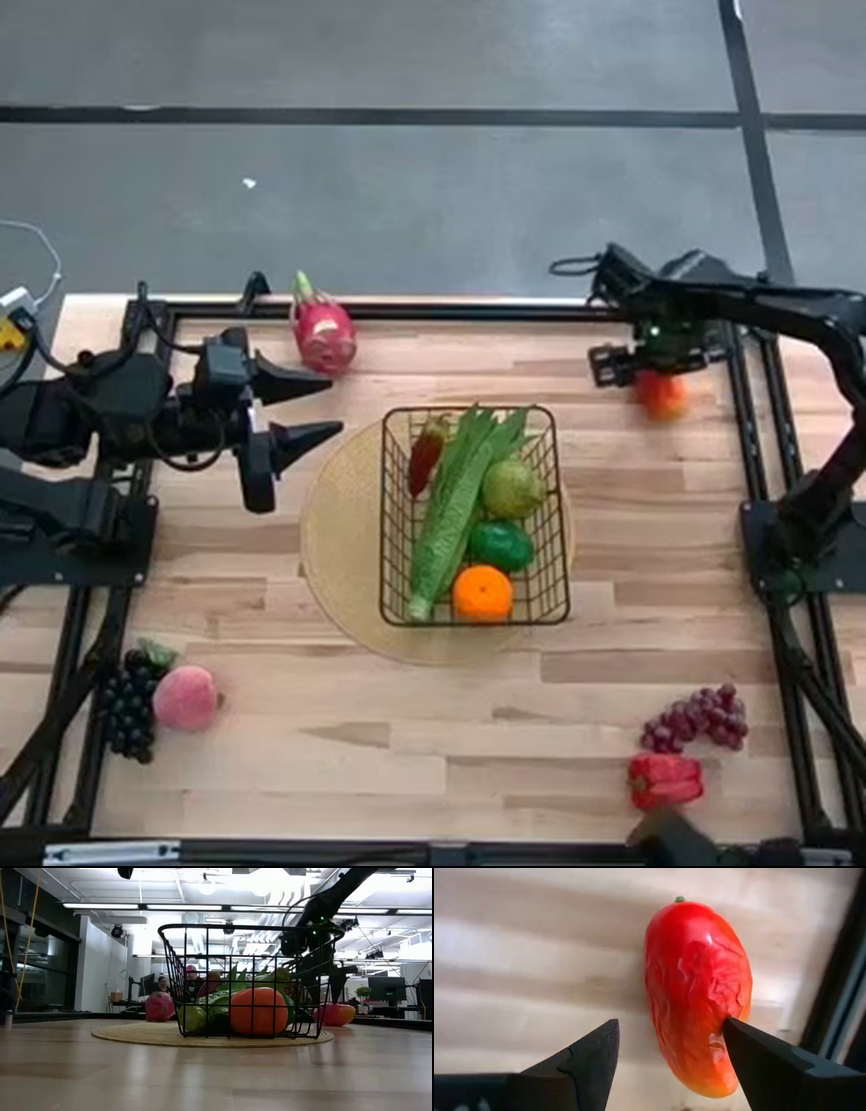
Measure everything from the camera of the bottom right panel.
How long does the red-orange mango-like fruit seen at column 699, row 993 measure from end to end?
~10 cm
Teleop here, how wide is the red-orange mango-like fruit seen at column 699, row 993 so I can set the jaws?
~6 cm
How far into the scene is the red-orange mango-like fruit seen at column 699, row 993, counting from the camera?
~10 cm
